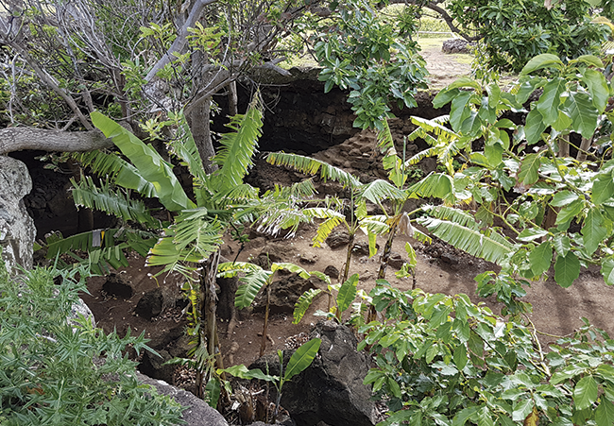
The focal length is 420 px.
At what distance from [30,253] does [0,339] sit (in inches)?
123

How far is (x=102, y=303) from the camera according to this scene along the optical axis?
6402 mm

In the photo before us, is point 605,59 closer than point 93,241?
Yes

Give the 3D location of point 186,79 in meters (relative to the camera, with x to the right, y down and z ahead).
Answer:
(-1.23, -1.36, 4.28)

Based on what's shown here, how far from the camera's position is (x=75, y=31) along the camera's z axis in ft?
12.9

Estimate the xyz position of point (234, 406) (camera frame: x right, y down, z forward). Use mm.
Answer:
(-691, 1852, 3998)

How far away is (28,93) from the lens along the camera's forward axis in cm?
457

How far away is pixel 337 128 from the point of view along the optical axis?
367 inches

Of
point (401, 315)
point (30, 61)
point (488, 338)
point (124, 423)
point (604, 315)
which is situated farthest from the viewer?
point (604, 315)

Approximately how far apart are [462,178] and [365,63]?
7.28ft

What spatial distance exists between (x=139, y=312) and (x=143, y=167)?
3.78 m

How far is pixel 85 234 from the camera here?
4.03m

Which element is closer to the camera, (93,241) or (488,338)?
(488,338)

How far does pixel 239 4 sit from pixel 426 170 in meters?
5.82

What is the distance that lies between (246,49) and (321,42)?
0.97 metres

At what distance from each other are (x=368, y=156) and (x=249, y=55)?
5.30m

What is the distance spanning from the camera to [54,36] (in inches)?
161

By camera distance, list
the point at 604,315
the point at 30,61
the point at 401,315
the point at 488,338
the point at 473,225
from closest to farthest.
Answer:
1. the point at 488,338
2. the point at 401,315
3. the point at 30,61
4. the point at 473,225
5. the point at 604,315

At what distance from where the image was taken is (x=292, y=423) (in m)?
3.99

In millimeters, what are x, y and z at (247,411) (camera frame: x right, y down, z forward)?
(-567, 1875, 3951)

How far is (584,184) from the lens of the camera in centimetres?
206

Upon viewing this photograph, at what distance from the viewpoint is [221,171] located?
400cm

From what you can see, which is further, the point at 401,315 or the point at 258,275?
the point at 258,275
